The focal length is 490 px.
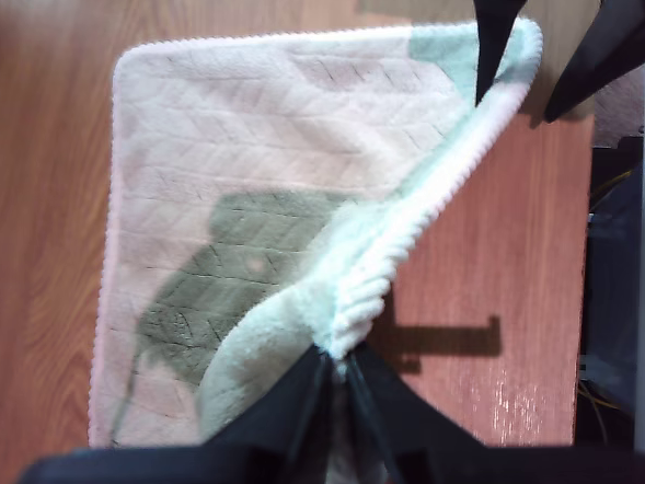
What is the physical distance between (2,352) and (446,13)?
0.349 m

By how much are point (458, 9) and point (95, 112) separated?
24.2cm

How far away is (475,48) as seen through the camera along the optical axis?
286mm

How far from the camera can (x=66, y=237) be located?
0.325 m

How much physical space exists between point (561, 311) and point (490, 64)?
0.431 feet

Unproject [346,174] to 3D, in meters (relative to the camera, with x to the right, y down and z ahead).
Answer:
(0.014, -0.039, 0.286)

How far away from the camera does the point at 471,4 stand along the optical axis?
0.295 metres

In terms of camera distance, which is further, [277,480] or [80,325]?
[80,325]

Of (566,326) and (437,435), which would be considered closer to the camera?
(437,435)

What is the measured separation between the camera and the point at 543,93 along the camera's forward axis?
279 millimetres

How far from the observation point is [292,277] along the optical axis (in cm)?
28.2

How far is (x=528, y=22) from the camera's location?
0.853 ft

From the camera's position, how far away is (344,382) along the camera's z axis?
11.7 centimetres

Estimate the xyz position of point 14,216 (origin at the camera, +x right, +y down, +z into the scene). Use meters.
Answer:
(-0.207, -0.017, 0.335)

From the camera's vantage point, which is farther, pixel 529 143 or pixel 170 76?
pixel 170 76

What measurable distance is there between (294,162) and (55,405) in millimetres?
211

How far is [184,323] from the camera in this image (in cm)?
29.4

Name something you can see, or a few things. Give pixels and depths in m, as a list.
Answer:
- tea towel (239,193): 0.298 m
- wooden desk (490,258): 0.272 m
